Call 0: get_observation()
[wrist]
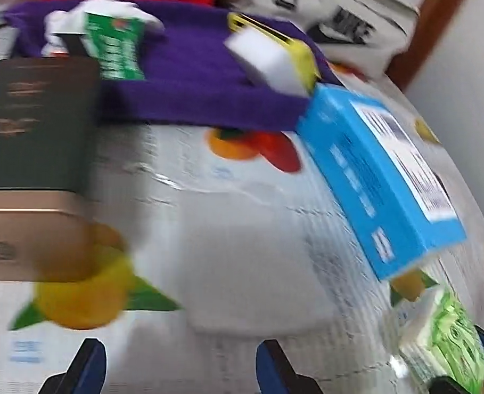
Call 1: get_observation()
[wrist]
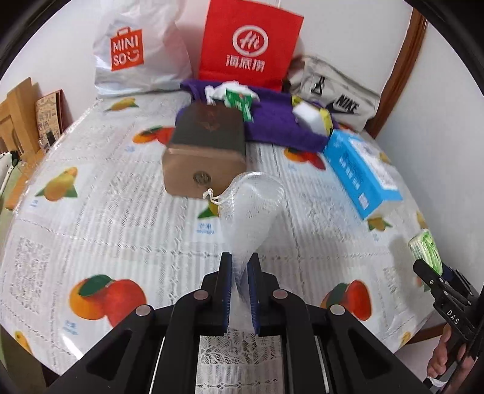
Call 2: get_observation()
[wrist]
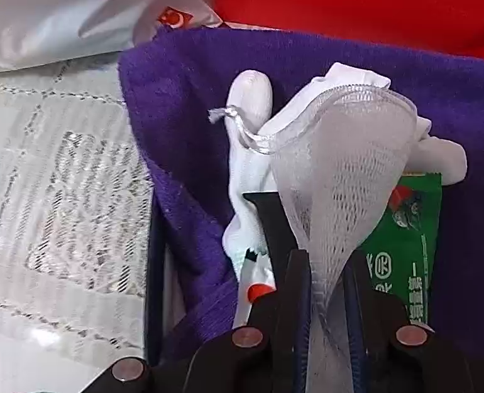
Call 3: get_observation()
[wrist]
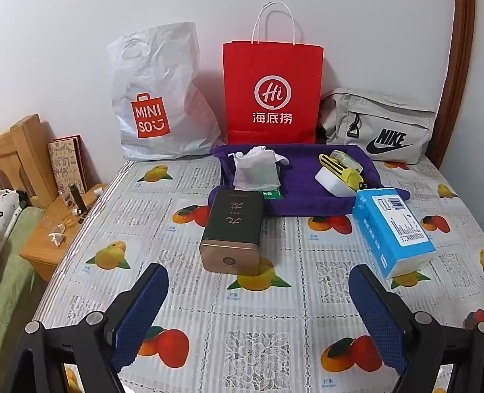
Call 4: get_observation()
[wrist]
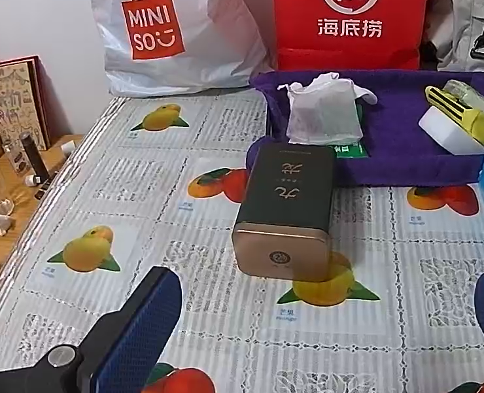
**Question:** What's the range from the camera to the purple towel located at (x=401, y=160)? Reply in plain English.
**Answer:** It's about 15.8 in away.

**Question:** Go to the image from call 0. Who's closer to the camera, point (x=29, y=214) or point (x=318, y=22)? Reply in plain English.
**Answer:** It's point (x=29, y=214).

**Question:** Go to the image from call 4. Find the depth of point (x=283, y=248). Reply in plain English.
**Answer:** 13.0 in from the camera.

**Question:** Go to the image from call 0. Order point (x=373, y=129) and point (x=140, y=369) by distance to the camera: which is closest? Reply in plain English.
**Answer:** The closer one is point (x=140, y=369).

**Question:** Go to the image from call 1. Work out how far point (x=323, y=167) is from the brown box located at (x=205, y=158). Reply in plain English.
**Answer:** They're about 8.9 in apart.

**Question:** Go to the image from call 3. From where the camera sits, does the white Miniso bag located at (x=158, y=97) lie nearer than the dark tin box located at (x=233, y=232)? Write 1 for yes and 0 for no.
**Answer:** 0

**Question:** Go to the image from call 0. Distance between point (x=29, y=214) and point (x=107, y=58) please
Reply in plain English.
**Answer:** Best guess: 7.5 in.

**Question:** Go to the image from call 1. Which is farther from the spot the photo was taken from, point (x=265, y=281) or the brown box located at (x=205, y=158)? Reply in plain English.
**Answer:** The brown box located at (x=205, y=158), by depth.

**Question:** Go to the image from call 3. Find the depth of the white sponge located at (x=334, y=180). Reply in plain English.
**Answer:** 16.2 in, roughly.

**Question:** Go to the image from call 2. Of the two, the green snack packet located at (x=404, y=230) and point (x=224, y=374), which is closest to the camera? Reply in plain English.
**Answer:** Point (x=224, y=374), it seems.

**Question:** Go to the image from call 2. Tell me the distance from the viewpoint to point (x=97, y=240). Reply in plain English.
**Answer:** About 6.8 in from the camera.

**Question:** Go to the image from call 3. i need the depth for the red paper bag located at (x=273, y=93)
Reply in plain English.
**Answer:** Somewhere near 21.1 in.

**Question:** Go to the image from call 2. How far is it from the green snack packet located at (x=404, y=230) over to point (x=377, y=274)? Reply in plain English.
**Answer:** 0.9 in or so.

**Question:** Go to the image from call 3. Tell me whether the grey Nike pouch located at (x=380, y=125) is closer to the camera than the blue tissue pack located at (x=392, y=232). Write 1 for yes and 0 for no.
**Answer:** 0

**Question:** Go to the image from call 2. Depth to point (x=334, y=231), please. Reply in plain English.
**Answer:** I'd estimate 5.1 in.

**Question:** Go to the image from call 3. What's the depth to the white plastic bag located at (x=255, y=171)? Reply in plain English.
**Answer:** 19.5 in.

